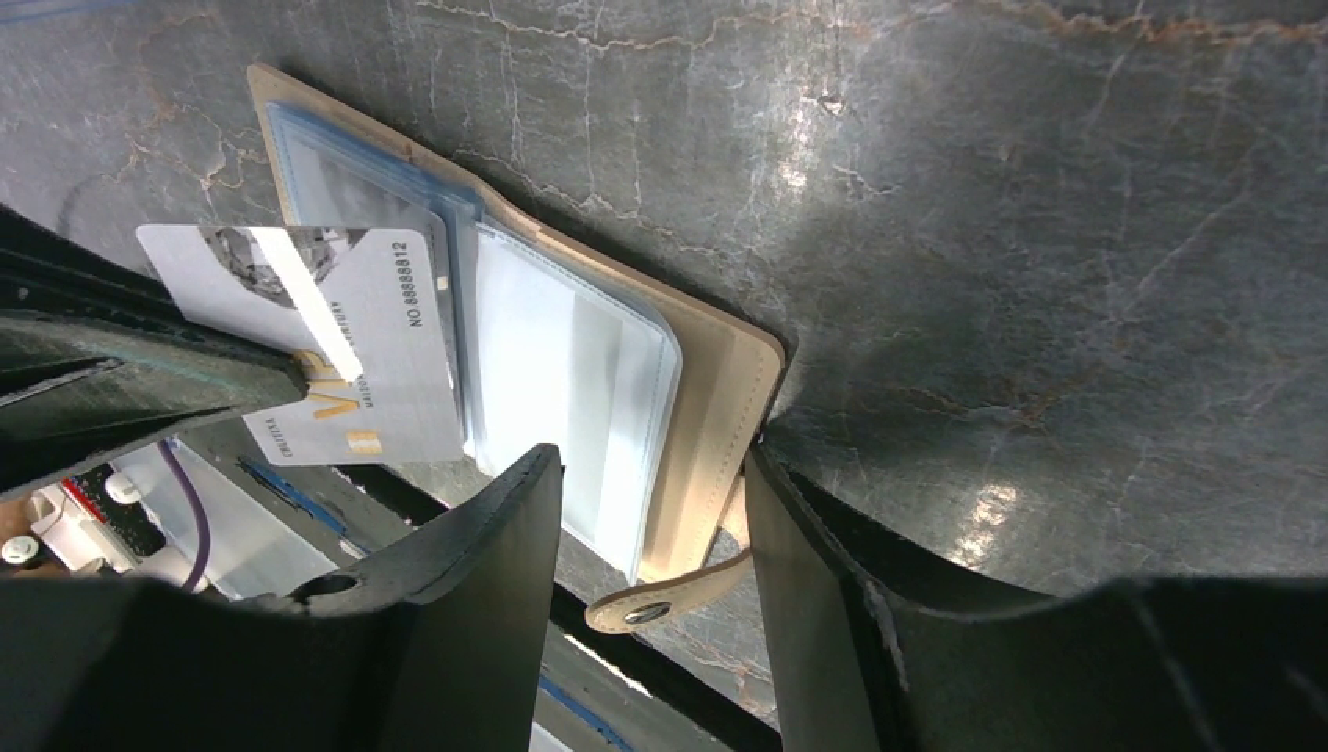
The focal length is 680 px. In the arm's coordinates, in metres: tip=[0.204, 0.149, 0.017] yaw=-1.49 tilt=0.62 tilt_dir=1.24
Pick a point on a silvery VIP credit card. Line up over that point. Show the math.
Silvery VIP credit card: at (320, 290)
Going straight down, the gripper lands at: (675, 435)
Gap right in the image ≈ -0.074 m
Gap up in the image ≈ 0.029 m
Image right, in the arm's axes = (cos(yaw), sin(yaw)) = (cos(-1.49), sin(-1.49)) = (0.081, -0.997)
Image up, in the arm's axes = (-sin(yaw), cos(yaw)) = (0.997, 0.081)
Move = gap right * image right + gap up * image up = -0.074 * (0.081, -0.997) + 0.029 * (0.997, 0.081) = (0.023, 0.076) m
Target = tip + move = (0.204, 0.149) + (0.023, 0.076) = (0.227, 0.225) m
Distance to move = sqrt(0.023^2 + 0.076^2) = 0.079 m
Lined up to begin with (within 0.02 m)? 0.079 >= 0.02, so no
